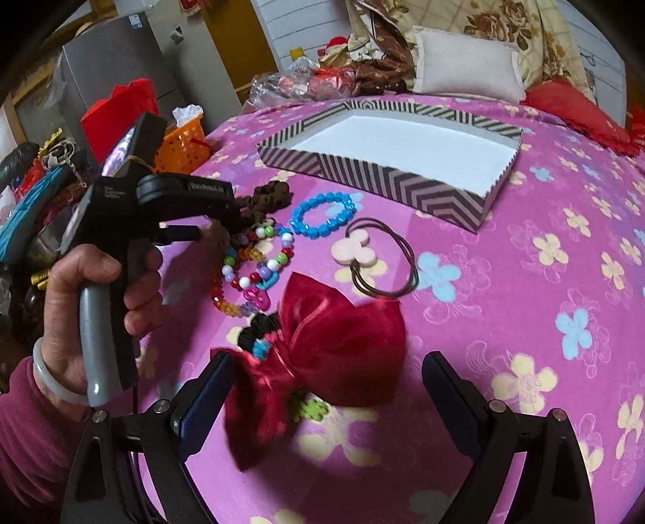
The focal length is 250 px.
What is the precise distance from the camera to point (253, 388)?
0.118 m

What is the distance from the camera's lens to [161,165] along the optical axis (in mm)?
413

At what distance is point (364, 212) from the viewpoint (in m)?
0.219

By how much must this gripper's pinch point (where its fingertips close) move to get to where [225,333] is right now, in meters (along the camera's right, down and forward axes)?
(-0.077, -0.001, 0.048)

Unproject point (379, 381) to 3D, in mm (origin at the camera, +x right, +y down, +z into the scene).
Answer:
(27, 47, 115)

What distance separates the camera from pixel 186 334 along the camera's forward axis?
0.615ft

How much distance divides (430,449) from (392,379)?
45 millimetres

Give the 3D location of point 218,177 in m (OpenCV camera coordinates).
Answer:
(-0.185, -0.188, 0.374)

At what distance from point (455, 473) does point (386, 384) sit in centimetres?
6.4

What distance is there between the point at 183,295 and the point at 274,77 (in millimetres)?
967

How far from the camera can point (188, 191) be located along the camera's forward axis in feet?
0.479

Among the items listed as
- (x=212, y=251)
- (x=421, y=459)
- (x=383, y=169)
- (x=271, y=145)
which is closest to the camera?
(x=421, y=459)

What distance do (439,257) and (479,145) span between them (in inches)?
9.18

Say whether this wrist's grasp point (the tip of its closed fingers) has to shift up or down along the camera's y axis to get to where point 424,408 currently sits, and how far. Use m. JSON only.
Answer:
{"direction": "down", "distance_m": 0.028}

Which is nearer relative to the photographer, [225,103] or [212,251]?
[212,251]

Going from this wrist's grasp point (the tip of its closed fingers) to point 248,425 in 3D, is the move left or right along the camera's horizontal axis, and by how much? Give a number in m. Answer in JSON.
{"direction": "left", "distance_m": 0.044}

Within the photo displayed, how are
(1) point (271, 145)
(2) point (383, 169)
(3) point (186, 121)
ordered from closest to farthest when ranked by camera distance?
(2) point (383, 169), (1) point (271, 145), (3) point (186, 121)

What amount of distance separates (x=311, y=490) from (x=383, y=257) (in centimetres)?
16.2

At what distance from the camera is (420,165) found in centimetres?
24.6

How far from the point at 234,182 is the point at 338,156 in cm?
20.7

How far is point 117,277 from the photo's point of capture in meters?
0.118

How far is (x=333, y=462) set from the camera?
107 mm

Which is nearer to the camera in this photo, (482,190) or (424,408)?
(424,408)

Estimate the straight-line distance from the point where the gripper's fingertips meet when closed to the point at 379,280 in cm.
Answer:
6.8

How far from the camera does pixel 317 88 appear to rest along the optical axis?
2.246 feet

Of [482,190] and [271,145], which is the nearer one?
[482,190]

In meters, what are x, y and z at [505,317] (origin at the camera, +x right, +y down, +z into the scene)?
(0.114, 0.020, 0.126)
